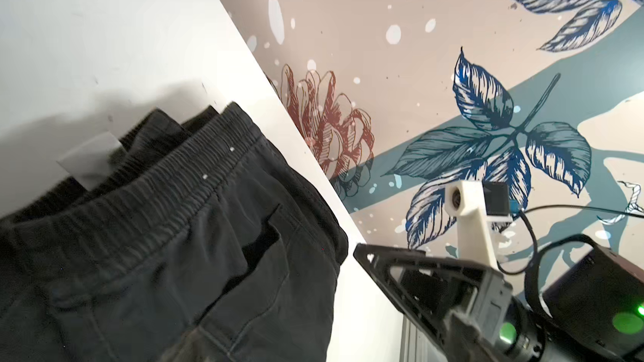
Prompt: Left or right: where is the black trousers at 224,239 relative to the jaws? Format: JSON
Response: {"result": "left"}

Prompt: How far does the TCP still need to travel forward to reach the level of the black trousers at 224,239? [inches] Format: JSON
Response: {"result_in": 4.3}

